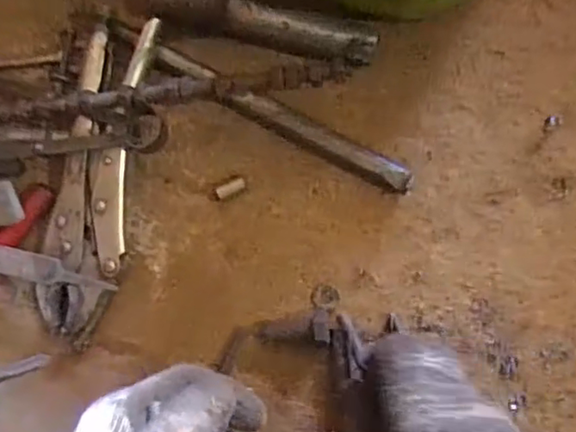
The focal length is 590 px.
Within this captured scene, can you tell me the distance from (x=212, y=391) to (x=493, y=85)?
0.856ft

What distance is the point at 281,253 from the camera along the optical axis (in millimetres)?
404

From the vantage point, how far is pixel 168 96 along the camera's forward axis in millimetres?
357

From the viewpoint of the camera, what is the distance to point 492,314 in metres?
0.394

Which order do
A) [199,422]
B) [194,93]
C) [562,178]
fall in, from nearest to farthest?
[199,422] < [194,93] < [562,178]

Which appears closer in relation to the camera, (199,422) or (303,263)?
(199,422)

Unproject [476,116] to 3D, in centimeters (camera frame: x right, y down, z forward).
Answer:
(12.3, -6.4, 38.8)

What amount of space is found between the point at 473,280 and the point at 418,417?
0.132 meters

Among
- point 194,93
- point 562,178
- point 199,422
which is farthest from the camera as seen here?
point 562,178

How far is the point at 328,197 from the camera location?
1.309 ft

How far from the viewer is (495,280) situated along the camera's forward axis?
15.48 inches

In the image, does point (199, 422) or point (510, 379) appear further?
point (510, 379)

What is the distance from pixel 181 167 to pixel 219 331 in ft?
0.382

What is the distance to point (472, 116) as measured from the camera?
388 mm

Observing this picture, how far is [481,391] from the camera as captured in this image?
1.296ft

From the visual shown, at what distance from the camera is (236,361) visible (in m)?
0.405

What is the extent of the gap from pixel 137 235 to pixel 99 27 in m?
0.136

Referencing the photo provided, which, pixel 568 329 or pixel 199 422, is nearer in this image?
pixel 199 422

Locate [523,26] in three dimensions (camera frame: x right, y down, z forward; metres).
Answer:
(0.151, -0.121, 0.383)

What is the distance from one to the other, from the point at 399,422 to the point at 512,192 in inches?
7.06

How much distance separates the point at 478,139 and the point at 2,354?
35.6 centimetres

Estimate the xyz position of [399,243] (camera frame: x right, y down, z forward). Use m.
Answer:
(0.075, 0.019, 0.393)

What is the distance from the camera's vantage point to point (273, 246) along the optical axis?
404mm
